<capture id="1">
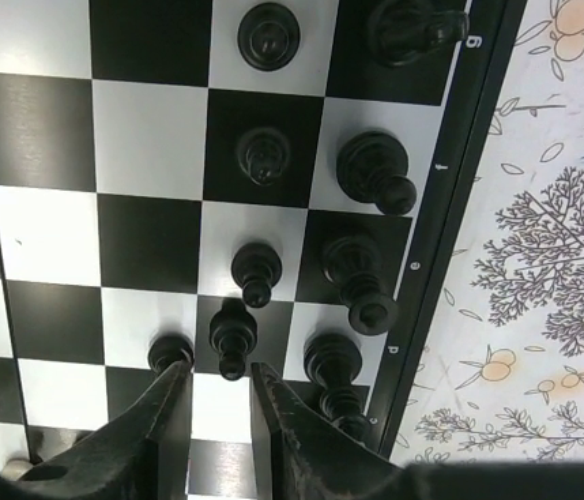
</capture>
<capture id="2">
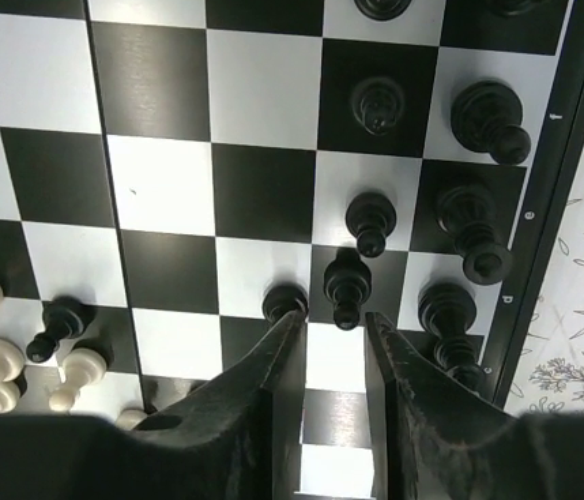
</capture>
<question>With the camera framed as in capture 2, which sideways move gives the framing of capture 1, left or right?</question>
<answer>Right</answer>
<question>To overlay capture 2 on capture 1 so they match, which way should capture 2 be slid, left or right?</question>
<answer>Left</answer>
